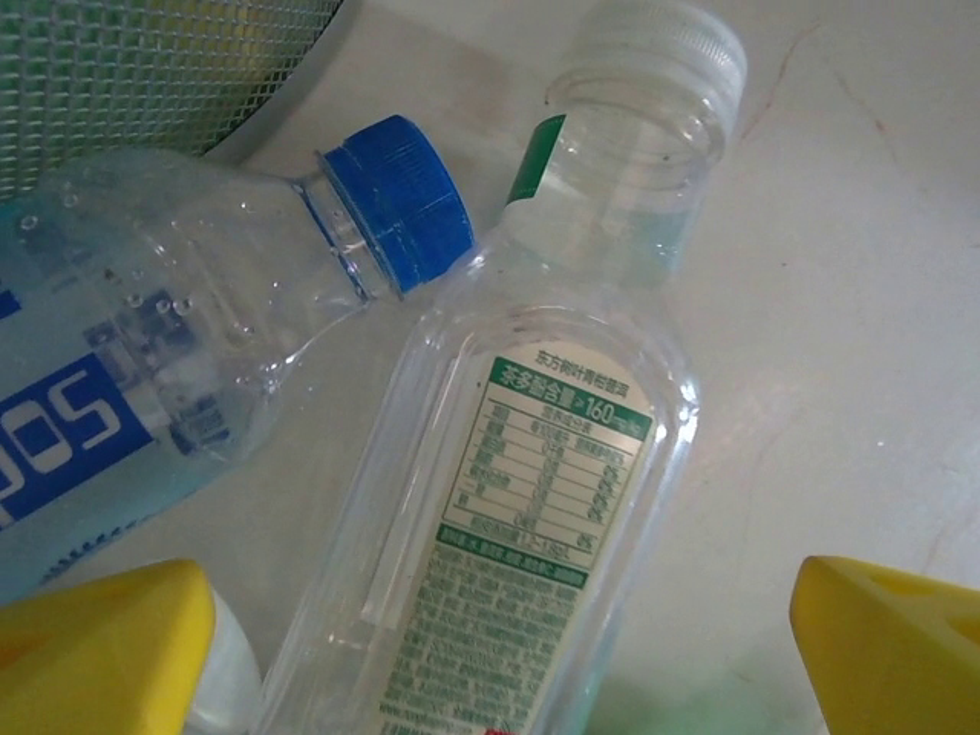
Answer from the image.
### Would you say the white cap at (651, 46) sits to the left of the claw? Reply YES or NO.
NO

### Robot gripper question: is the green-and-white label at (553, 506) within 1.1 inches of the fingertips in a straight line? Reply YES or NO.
YES

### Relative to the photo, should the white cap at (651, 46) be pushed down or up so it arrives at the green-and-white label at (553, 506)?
Down

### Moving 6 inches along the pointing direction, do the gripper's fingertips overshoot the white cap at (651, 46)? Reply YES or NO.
YES

